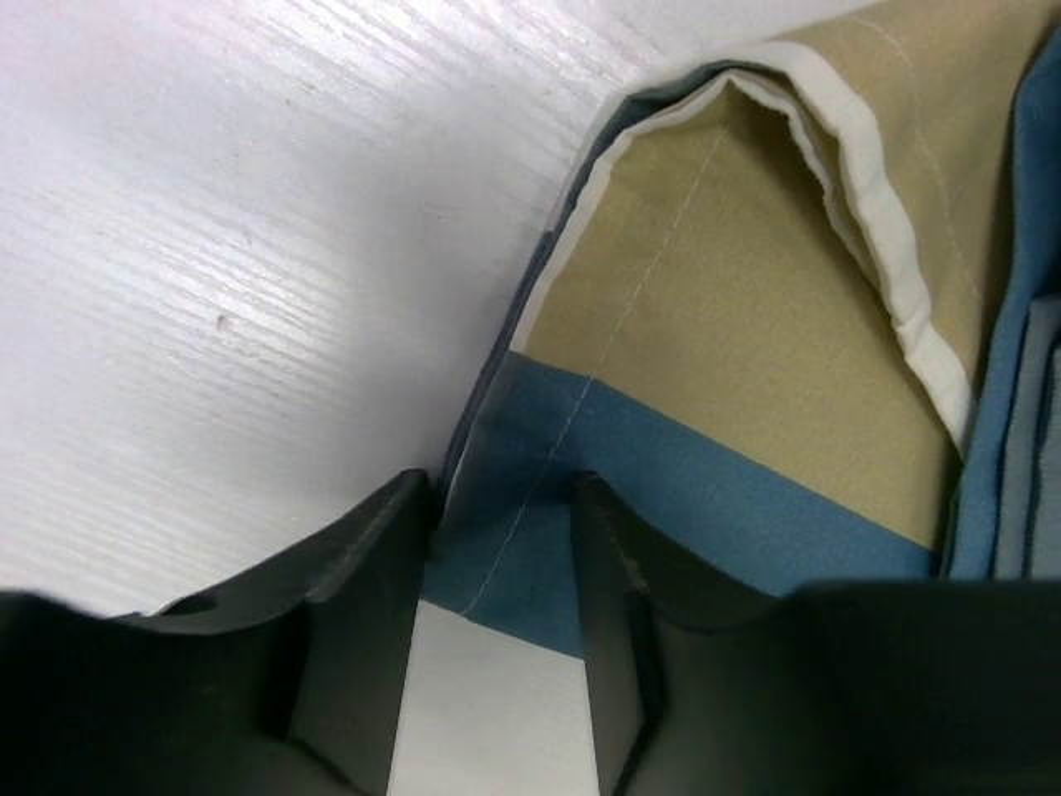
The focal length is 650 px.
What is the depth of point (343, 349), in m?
0.136
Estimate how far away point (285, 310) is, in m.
0.132
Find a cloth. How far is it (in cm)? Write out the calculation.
Position in the image: (756, 307)
Endpoints: (535, 261), (983, 368)
Apparent span = √((983 − 535)² + (368 − 261)²) = 461 px
Real span ≈ 10.0 cm
Depth = focal length × real span / apparent span = 650 × 10.0 / 461 = 14.1 cm
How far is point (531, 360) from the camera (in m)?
0.134
